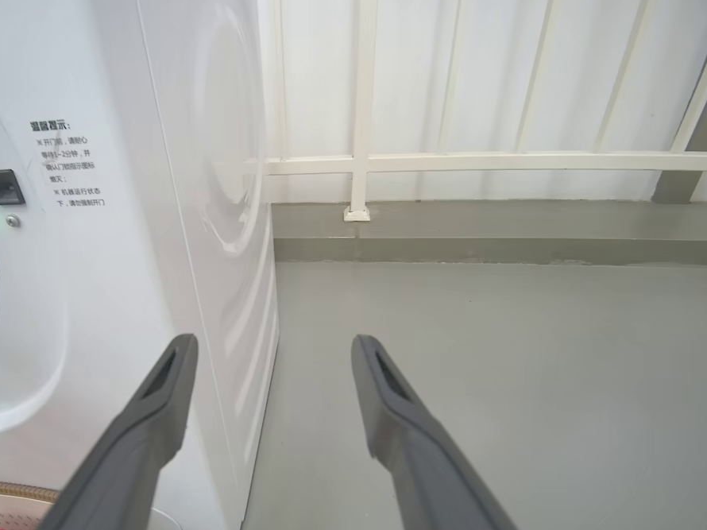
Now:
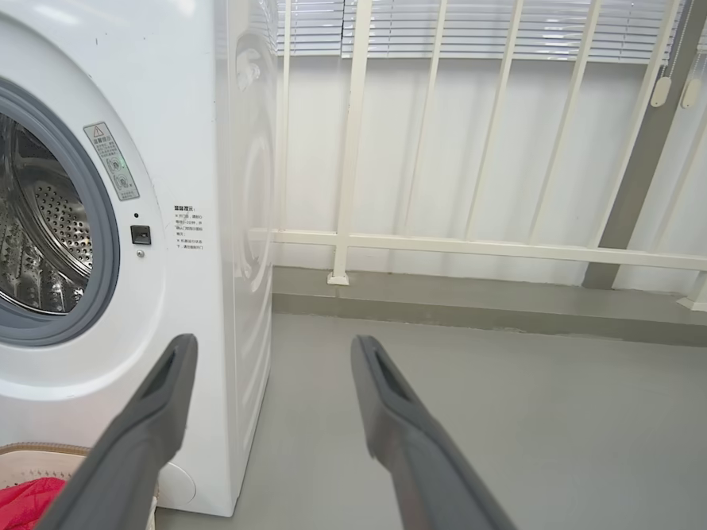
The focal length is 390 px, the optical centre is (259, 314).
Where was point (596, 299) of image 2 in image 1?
[670, 217]
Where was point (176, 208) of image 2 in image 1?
[36, 127]
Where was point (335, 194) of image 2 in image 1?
[347, 106]
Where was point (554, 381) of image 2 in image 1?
[633, 326]
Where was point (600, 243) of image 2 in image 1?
[688, 145]
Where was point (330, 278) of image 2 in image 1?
[348, 214]
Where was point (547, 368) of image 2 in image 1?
[622, 309]
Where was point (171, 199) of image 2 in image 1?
[22, 110]
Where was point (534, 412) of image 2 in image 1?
[613, 371]
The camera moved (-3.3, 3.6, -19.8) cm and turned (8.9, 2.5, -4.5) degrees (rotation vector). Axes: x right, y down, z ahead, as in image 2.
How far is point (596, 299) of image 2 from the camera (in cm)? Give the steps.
Same point in image 1: (670, 217)
Lens distortion: too large to triangulate
Depth: about 127.6 cm
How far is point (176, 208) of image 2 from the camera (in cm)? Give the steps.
Same point in image 1: (36, 127)
Lens distortion: small
Without the rotation = (36, 127) rotated by (-8.9, -2.5, 4.5) degrees = (40, 177)
Parallax in x = 40 - 176 = -136 px
Pixels from centre = 40 - 259 = -219 px
Depth = (focal length * move right - pixels from centre * move ahead) / parallax = (390 * (-3.3) - (-219) * (-19.8)) / (-136) = (-1287 - 4336.2) / (-136) = -5623.2 / (-136) = 41.3 cm
